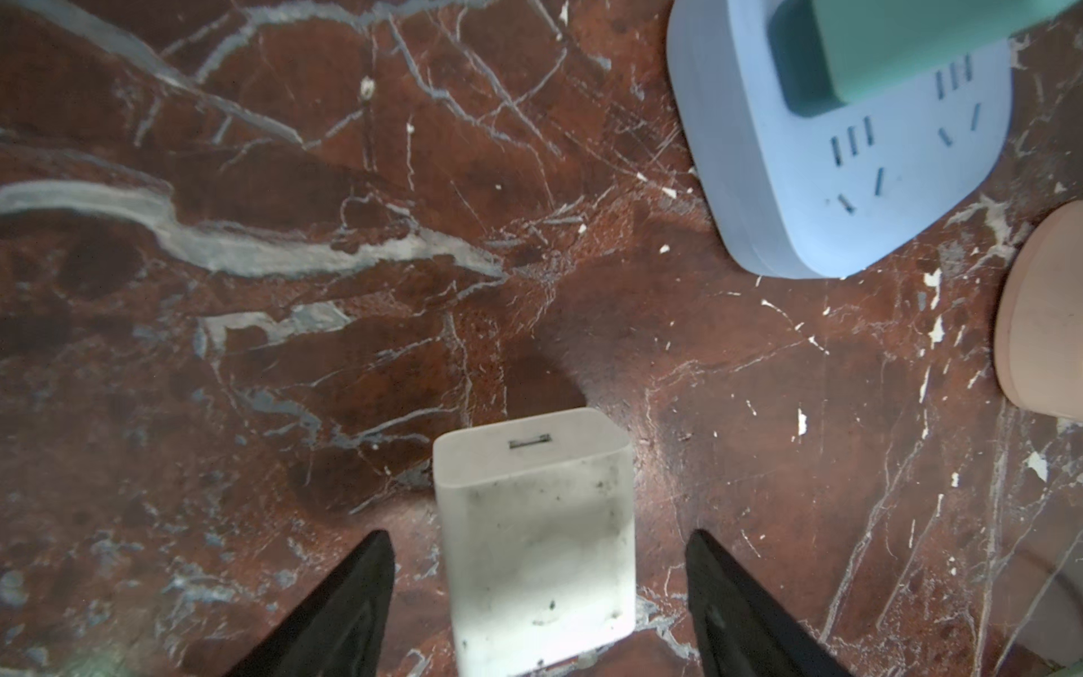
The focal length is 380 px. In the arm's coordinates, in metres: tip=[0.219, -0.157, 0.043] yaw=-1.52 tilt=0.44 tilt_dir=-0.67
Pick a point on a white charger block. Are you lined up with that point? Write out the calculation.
White charger block: at (537, 527)
Spot straight below the gripper: (534, 543)
Gap right in the picture ≈ 0.000 m
Gap up in the picture ≈ 0.004 m
Picture right, in the arm's axes = (cos(yaw), sin(yaw)) = (cos(-1.52), sin(-1.52)) = (0.051, -0.999)
Picture up, in the arm's axes = (-sin(yaw), cos(yaw)) = (0.999, 0.051)
Move = gap right × picture right + gap up × picture up = 0.000 × (0.051, -0.999) + 0.004 × (0.999, 0.051) = (0.004, 0.000) m
Target = tip + move = (0.219, -0.157) + (0.004, 0.000) = (0.223, -0.157) m
Distance to move = √(0.004² + 0.000²) = 0.004 m
Lined up (within 0.02 m)? 0.004 < 0.02, so yes
